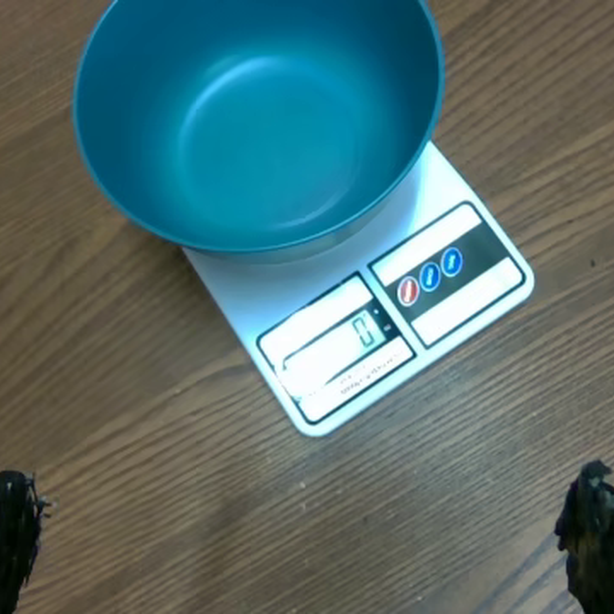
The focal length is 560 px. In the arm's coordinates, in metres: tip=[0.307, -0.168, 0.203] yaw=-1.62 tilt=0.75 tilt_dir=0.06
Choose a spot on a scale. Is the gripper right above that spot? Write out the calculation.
Scale: pixel (348, 316)
Where the gripper would land: (343, 485)
Gap right in the image ≈ 0.004 m
Gap up in the image ≈ 0.087 m
Image right, in the arm's axes = (cos(yaw), sin(yaw)) = (cos(-1.62), sin(-1.62)) = (-0.049, -0.999)
Image up, in the arm's axes = (-sin(yaw), cos(yaw)) = (0.999, -0.049)
Move = gap right * image right + gap up * image up = 0.004 * (-0.049, -0.999) + 0.087 * (0.999, -0.049) = (0.087, -0.008) m
New position = tip + move = (0.307, -0.168) + (0.087, -0.008) = (0.394, -0.176) m
Length of the move = sqrt(0.087^2 + (-0.008)^2) = 0.087 m
Lined up (within 0.02 m)? 0.087 >= 0.02, so no
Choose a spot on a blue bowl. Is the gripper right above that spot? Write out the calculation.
Blue bowl: pixel (258, 103)
Where the gripper would land: (343, 485)
Gap right in the image ≈ -0.045 m
Gap up in the image ≈ 0.206 m
Image right, in the arm's axes = (cos(yaw), sin(yaw)) = (cos(-1.62), sin(-1.62)) = (-0.049, -0.999)
Image up, in the arm's axes = (-sin(yaw), cos(yaw)) = (0.999, -0.049)
Move = gap right * image right + gap up * image up = -0.045 * (-0.049, -0.999) + 0.206 * (0.999, -0.049) = (0.208, 0.035) m
New position = tip + move = (0.307, -0.168) + (0.208, 0.035) = (0.515, -0.133) m
Length of the move = sqrt(0.208^2 + 0.035^2) = 0.211 m
Lined up (within 0.02 m)? 0.211 >= 0.02, so no
